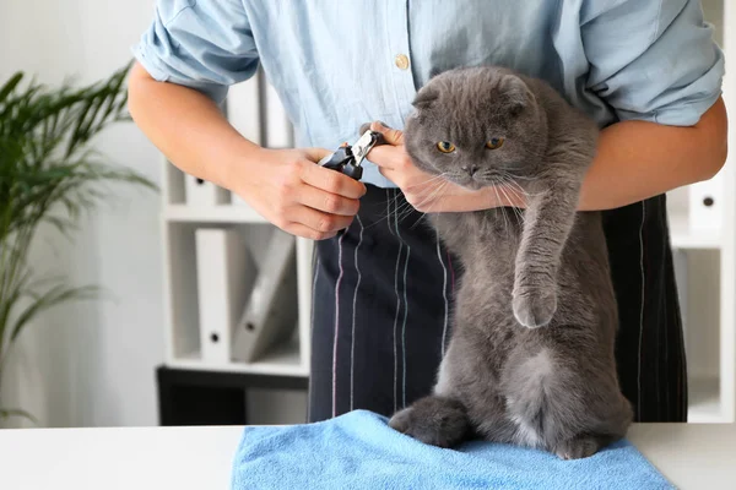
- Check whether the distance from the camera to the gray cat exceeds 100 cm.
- Yes.
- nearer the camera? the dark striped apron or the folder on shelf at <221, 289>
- The dark striped apron.
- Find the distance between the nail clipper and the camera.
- Approximately 160 cm.
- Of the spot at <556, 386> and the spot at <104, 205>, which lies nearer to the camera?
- The spot at <556, 386>.
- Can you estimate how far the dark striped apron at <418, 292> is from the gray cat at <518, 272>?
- Approximately 26 cm.
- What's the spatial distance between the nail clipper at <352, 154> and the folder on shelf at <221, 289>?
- Approximately 117 cm.
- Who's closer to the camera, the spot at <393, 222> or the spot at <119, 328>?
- The spot at <393, 222>.
